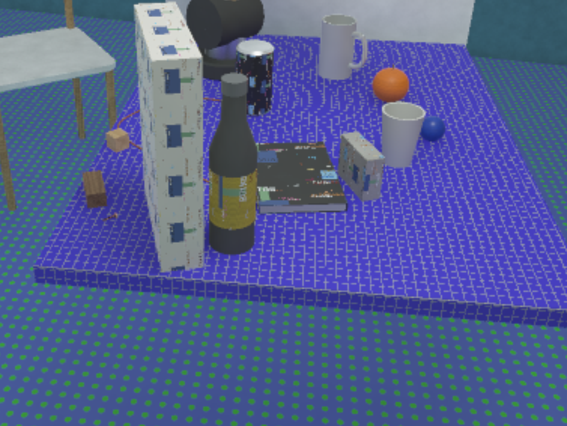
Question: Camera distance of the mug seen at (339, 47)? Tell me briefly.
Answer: Around 135.1 centimetres.

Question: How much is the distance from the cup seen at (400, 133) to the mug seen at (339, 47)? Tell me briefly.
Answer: 35.6 centimetres

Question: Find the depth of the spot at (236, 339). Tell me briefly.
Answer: Somewhere near 186.6 centimetres.

